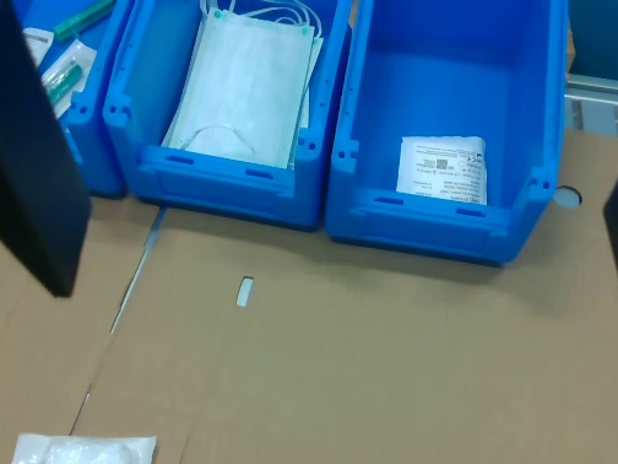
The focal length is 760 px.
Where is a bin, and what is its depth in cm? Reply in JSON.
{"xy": [473, 68], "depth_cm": 68.4}
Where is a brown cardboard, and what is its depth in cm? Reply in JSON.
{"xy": [404, 420], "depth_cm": 51.5}
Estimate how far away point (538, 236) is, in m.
0.618
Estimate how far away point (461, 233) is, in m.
0.556
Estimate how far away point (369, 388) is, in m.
0.527
